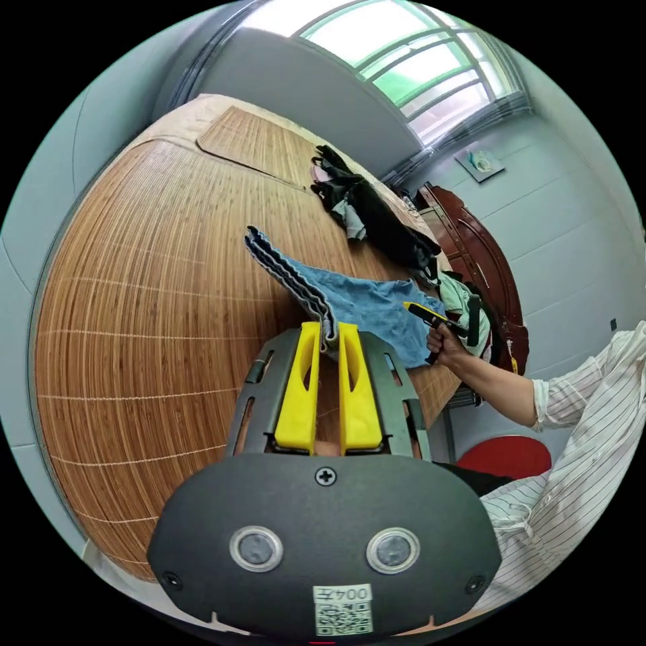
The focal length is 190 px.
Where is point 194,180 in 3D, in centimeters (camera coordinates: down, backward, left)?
(-36.1, -30.7, 31.7)

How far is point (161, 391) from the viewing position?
0.628 feet

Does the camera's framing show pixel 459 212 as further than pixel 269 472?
Yes

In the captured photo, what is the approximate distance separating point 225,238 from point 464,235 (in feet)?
8.969

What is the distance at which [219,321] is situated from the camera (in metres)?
0.291

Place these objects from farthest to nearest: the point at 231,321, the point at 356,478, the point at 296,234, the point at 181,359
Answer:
the point at 296,234, the point at 231,321, the point at 181,359, the point at 356,478

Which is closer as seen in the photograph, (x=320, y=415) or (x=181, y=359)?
(x=181, y=359)

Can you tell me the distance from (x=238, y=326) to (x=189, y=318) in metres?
0.086

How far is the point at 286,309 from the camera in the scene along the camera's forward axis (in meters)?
0.390

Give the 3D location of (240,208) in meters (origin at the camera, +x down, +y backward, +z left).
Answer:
(-0.302, -0.388, 0.211)

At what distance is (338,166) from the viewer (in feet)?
2.836

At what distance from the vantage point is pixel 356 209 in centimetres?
69.7

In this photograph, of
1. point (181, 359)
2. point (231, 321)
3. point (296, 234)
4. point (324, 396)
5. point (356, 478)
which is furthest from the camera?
point (296, 234)

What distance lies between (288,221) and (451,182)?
3047mm

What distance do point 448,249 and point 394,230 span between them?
1.857m

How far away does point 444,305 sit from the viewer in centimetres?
130.6

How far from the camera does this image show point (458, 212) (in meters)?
1.884

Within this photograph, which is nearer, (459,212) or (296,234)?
(296,234)

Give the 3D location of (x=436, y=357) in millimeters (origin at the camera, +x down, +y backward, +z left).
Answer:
(74, -448, -294)

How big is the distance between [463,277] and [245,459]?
8.383 ft

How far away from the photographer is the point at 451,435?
2461mm

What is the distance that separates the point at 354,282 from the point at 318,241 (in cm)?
16.4

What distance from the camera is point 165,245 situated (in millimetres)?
240
